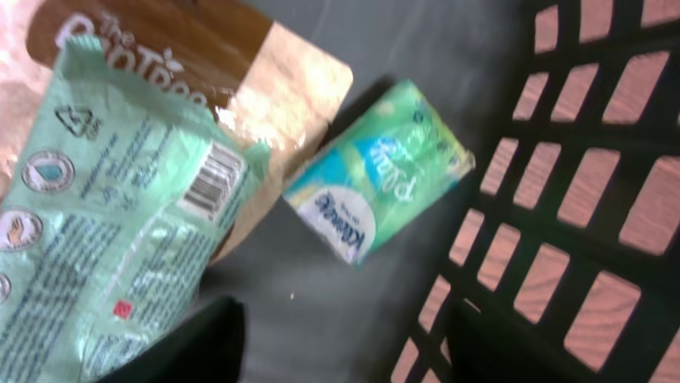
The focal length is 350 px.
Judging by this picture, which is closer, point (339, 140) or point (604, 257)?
point (604, 257)

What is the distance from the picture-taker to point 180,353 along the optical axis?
0.208 feet

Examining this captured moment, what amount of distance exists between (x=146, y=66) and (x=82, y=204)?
0.176ft

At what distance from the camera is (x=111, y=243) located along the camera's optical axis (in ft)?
0.393

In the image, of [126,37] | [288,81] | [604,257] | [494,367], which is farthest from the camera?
[288,81]

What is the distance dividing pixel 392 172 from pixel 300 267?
0.253ft

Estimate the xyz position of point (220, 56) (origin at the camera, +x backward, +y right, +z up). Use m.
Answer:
(-0.142, -0.049, 0.056)

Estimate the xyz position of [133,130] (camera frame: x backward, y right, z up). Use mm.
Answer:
(-116, -69, 20)

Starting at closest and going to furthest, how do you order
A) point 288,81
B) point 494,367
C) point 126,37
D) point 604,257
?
1. point 494,367
2. point 604,257
3. point 126,37
4. point 288,81

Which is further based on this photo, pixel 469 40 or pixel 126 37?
pixel 469 40

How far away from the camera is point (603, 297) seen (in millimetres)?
100

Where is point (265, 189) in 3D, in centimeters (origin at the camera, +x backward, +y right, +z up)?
(-16.5, -3.5, 0.1)

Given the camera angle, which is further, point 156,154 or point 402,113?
point 402,113

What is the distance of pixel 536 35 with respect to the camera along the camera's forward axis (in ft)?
0.510

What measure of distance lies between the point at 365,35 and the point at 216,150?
0.089 metres

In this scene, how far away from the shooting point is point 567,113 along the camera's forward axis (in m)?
0.133

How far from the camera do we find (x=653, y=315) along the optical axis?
0.287 ft

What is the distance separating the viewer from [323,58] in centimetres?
16.3

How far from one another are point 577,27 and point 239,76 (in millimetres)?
138

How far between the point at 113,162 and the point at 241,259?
0.082 metres

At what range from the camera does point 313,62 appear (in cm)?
16.1

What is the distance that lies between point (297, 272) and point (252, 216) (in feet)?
0.130

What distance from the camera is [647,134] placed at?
0.103 metres
